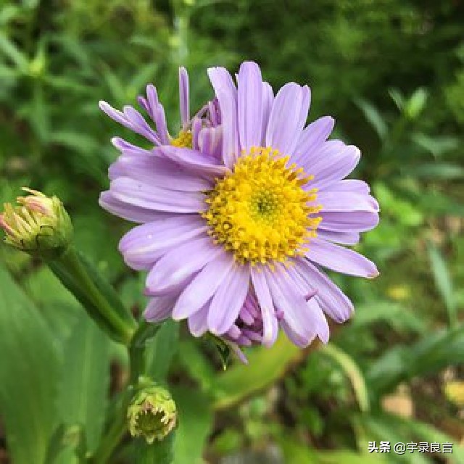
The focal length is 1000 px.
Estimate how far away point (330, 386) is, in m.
0.230
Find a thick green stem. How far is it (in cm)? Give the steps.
Location: (95, 296)
Endpoints: (61, 256), (131, 338)
Apparent size = √((131 - 61)² + (338 - 256)²) = 108 px
Real size ≈ 1.5 cm
Distance = focal length · real size / apparent size = 1000 · 1.5 / 108 = 13.9 cm
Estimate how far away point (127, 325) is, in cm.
14.3
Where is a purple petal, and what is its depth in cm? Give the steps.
Location: (158, 173)
Endpoints: (113, 163), (211, 185)
Apparent size = √((211 - 113)² + (185 - 163)²) = 100 px
Real size ≈ 1.3 cm
Distance = focal length · real size / apparent size = 1000 · 1.3 / 100 = 13.0 cm
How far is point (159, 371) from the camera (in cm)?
15.5
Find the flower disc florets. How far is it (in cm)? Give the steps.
Location: (263, 208)
Endpoints: (260, 262), (264, 148)
Apparent size = √((264 - 260)² + (262 - 148)²) = 114 px
Real size ≈ 1.5 cm
Distance = focal length · real size / apparent size = 1000 · 1.5 / 114 = 13.2 cm
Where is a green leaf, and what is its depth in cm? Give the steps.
Location: (85, 380)
Endpoints: (85, 315), (87, 448)
Apparent size = √((87 - 85)² + (448 - 315)²) = 133 px
Real size ≈ 2.4 cm
Distance = focal length · real size / apparent size = 1000 · 2.4 / 133 = 18.0 cm
